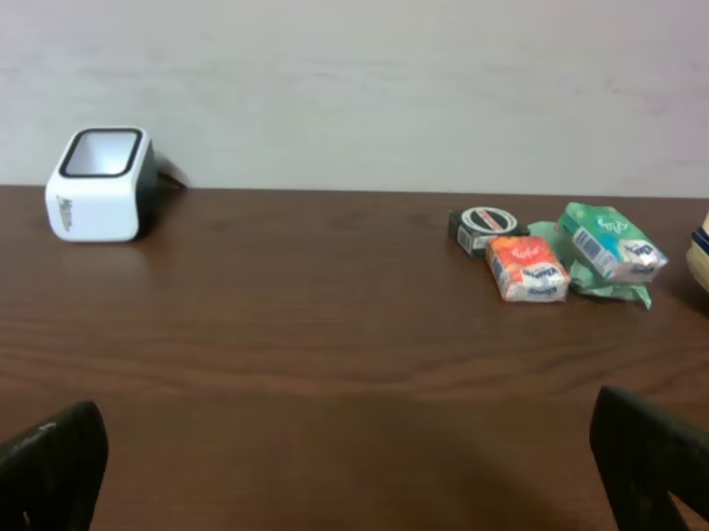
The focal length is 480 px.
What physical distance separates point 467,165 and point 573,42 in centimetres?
17.7

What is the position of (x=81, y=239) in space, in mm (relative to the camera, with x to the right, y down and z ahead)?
(-281, -27, 480)

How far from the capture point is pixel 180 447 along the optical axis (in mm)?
282

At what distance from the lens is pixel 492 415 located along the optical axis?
0.314 meters

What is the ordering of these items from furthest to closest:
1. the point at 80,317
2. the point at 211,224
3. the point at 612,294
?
1. the point at 211,224
2. the point at 612,294
3. the point at 80,317

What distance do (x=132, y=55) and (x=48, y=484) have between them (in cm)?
57.2

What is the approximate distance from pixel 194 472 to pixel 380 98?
45.2 cm

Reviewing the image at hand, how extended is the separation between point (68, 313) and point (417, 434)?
29.7 cm

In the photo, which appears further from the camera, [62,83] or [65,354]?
[62,83]

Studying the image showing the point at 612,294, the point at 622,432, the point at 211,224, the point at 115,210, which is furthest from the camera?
the point at 211,224

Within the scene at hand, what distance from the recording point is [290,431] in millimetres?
297

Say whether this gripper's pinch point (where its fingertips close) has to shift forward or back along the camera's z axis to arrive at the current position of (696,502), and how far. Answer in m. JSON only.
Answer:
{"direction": "back", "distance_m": 0.024}

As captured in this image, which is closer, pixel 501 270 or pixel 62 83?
pixel 501 270

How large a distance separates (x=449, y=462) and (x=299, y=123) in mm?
432

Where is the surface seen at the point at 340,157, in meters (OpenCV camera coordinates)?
(-0.019, -0.137, 0.603)

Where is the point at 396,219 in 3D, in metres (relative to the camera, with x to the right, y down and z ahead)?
(0.048, -0.054, 0.557)

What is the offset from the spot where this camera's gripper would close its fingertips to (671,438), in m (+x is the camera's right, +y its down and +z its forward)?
(0.052, -0.008, -0.020)

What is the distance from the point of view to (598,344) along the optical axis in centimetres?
38.0

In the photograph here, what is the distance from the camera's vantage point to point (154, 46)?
52.8 centimetres

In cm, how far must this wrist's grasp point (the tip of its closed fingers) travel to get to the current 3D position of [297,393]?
23.8

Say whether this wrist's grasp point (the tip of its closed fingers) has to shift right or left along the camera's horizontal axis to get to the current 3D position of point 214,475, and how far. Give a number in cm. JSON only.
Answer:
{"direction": "left", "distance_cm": 7.6}

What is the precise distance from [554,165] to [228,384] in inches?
19.48

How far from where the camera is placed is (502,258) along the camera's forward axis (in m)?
0.436

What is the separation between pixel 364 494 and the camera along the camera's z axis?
0.864ft

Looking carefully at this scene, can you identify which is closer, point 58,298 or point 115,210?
point 58,298

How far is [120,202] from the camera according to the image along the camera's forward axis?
465mm

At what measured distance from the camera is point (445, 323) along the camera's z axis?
1.293 feet
